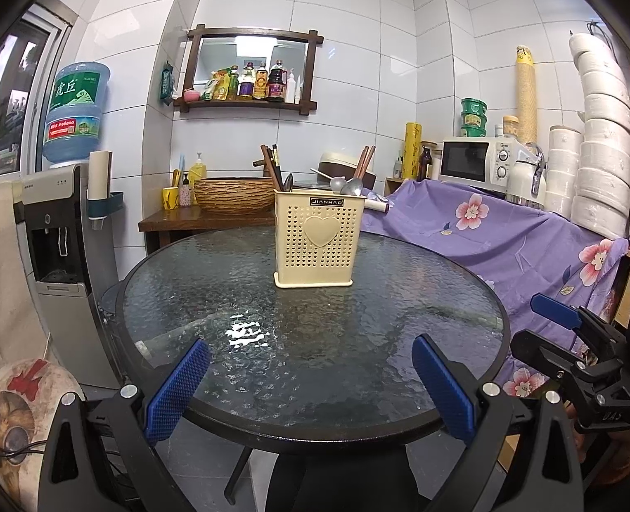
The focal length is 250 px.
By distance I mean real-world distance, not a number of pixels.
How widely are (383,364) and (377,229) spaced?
810 mm

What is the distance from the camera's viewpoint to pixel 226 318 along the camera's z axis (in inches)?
12.43

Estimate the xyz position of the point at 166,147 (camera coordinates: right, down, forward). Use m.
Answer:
(-0.760, -0.566, 1.059)

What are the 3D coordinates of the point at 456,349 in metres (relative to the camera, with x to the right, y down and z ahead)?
(0.186, 0.120, 0.277)

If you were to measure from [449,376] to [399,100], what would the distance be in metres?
1.736

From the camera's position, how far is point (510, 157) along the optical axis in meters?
0.736

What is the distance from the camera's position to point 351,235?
1.345ft

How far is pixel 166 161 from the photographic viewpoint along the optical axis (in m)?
1.084

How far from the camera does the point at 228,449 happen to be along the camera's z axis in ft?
2.167

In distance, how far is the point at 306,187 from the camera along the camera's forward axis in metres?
0.997

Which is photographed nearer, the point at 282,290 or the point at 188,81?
the point at 282,290

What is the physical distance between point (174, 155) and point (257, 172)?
481 mm

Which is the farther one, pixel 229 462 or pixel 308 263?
pixel 229 462

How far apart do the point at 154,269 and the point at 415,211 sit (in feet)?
3.512

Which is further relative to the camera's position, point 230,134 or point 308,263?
point 230,134

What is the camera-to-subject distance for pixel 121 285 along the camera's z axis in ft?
1.155

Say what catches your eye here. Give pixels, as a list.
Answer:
- round dark glass bench (312,317)

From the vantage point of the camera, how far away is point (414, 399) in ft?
0.668
